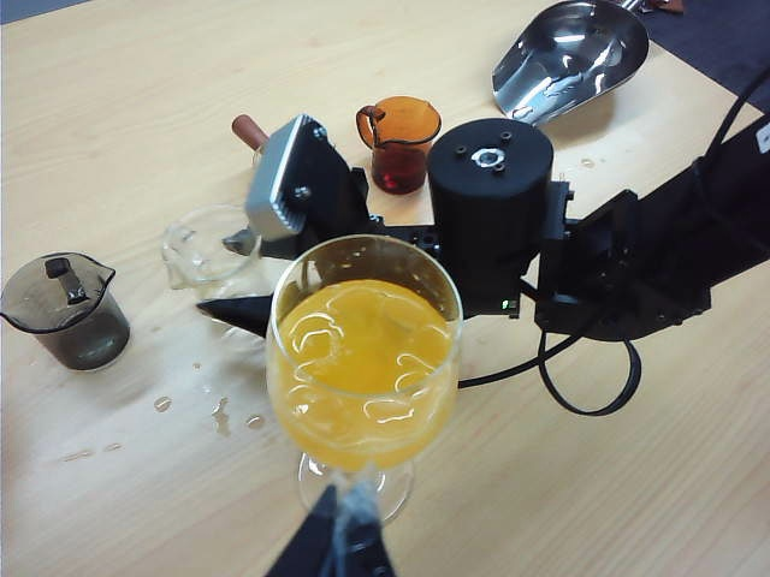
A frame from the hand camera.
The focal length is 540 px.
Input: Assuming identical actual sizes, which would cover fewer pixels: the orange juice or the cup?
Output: the cup
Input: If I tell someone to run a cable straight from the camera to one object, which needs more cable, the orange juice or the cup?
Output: the cup
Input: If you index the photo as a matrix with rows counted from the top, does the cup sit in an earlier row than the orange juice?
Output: yes
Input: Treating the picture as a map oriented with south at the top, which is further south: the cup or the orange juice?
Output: the cup
